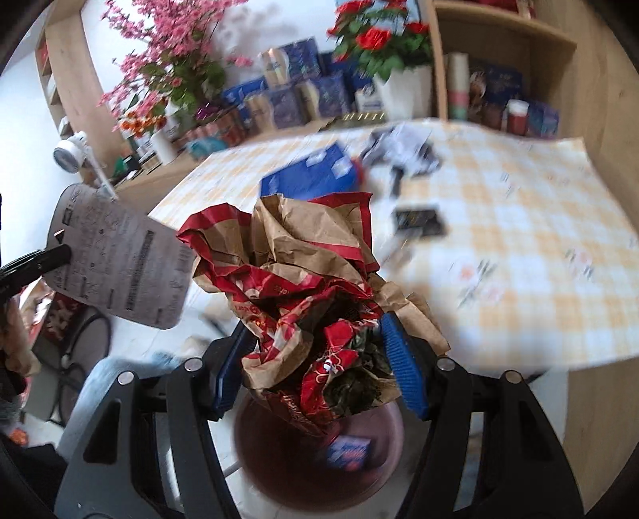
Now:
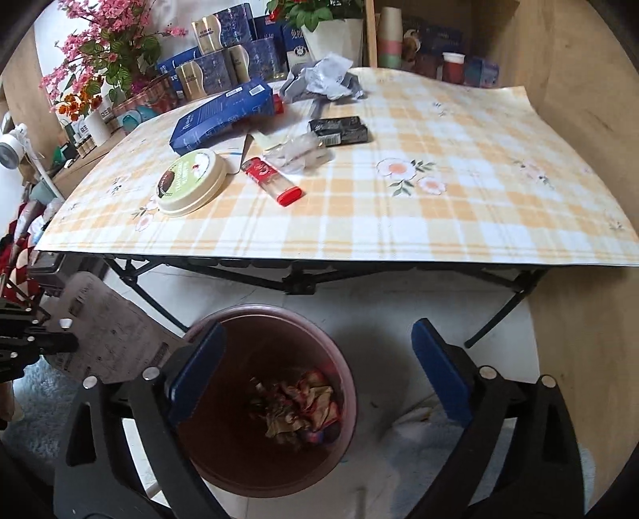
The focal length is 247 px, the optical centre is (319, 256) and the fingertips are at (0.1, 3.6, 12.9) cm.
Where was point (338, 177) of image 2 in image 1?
[418, 281]
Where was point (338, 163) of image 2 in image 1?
[419, 263]
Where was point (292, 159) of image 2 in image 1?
[382, 262]
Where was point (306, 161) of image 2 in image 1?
[393, 263]
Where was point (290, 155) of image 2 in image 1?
[380, 258]
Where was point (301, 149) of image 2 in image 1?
[389, 252]
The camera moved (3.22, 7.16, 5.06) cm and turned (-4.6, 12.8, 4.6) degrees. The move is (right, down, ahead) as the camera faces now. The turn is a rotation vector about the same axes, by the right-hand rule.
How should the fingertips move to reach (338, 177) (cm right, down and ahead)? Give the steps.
Match in image 1: (418, 281)
Lens distortion: small
Without the rotation = (418, 281) rotated by (4.6, -12.8, -4.6) degrees = (359, 255)
Shift in y = 255 - 177 = 78 px
Pixels from centre = 255 - 256 = -1 px
Depth = (focal length × move down - pixels from centre × move ahead) / shift = (247 × 7.16 - (-1) × 5.06) / 78 = (1768.52 - (-5.06)) / 78 = 1773.58 / 78 = 22.7 cm
Right of the camera ≈ 1.8 cm
Down from the camera ≈ -7.6 cm
Offset = (right, down, depth) - fingertips = (1.8, -7.6, 22.7) - (0.1, 3.6, 12.9) = (1.7, -11.2, 9.8) cm
Would closing now pinch that exact spot? no
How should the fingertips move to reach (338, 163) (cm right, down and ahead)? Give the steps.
Match in image 1: (419, 263)
Lens distortion: too large to triangulate
Estimated depth ≈ 23.4 cm
Right of the camera ≈ 1.9 cm
Down from the camera ≈ -9.3 cm
Offset = (right, down, depth) - fingertips = (1.9, -9.3, 23.4) - (0.1, 3.6, 12.9) = (1.8, -12.9, 10.5) cm
Would closing now pinch that exact spot? no
